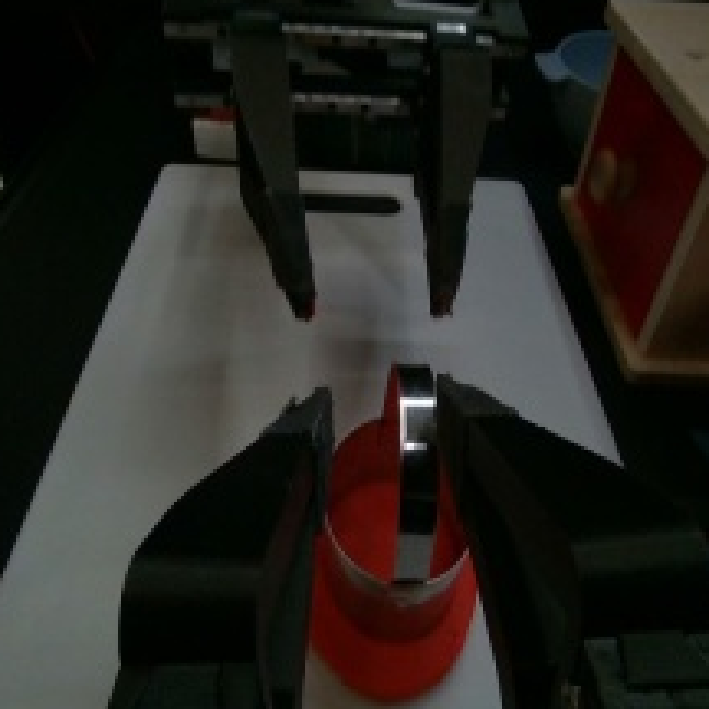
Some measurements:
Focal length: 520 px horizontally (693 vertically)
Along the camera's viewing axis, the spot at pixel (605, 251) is 330 mm out.
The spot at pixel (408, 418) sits 150 mm from the camera.
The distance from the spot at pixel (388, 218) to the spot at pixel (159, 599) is 321 mm.
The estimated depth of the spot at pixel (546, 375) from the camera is 285 mm.
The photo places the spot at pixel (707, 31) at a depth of 293 mm.
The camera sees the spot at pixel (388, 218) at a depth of 372 mm.
